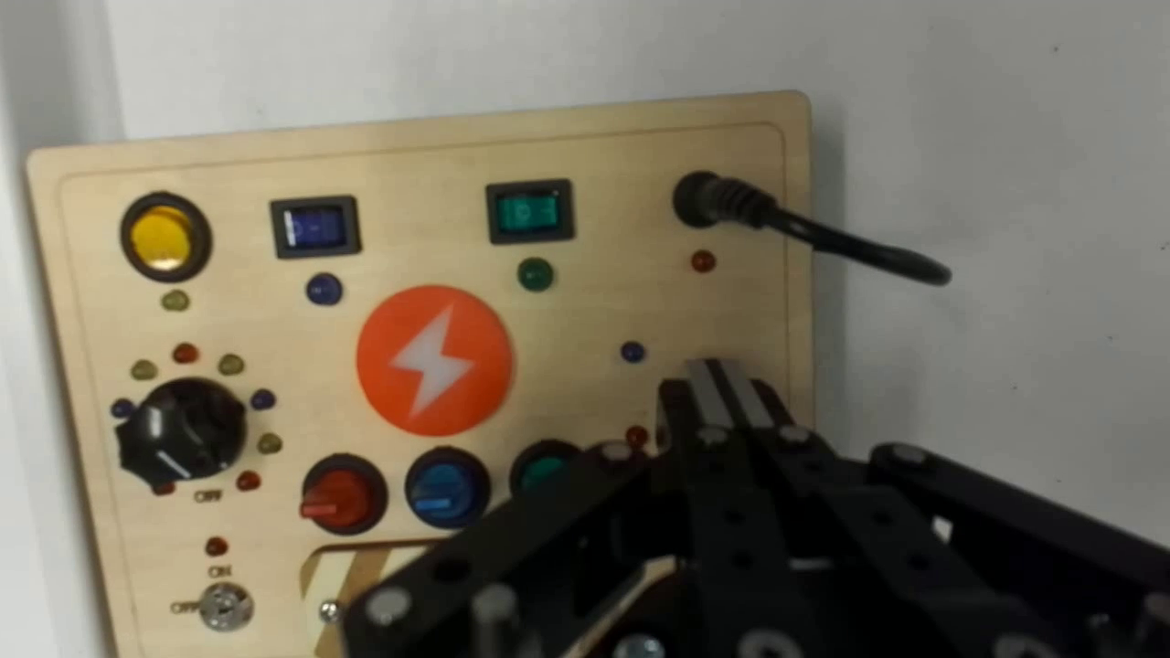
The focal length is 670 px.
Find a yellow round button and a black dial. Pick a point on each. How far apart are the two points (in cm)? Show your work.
Yellow round button: pixel (165, 238), depth: about 17.7 cm
Black dial: pixel (183, 429), depth: about 17.3 cm
Gap in the image plane: about 5.0 cm
Depth gap = 17.7 - 17.3 = 0.4 cm
Distance = sqrt(gap in the image plane^2 + depth gap^2) = sqrt(5.0^2 + 0.4^2) = 5.0 cm
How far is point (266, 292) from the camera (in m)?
0.180
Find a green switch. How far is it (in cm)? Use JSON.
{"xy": [529, 213], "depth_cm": 17.1}
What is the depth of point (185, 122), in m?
0.201
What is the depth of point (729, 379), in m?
0.158
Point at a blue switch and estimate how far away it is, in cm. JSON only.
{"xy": [317, 226], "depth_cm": 17.5}
